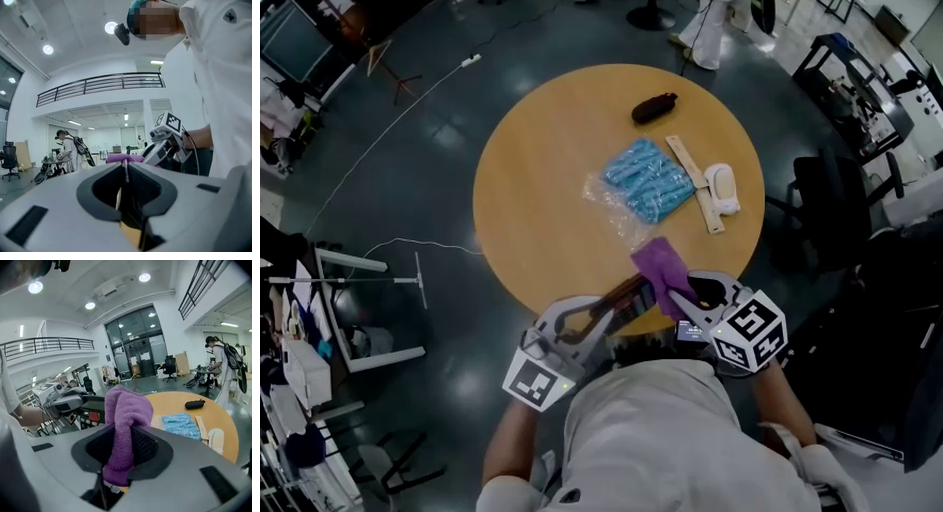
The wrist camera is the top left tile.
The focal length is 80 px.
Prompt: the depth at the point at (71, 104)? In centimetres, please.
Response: 230.9 centimetres

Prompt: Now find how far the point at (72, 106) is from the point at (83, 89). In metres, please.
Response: 0.786 metres

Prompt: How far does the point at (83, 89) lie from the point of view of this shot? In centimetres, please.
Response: 257.6 centimetres

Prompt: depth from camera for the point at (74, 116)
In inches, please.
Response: 127.4 inches

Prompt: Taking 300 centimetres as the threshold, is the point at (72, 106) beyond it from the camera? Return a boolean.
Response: false

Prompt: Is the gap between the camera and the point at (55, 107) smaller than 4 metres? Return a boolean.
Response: true

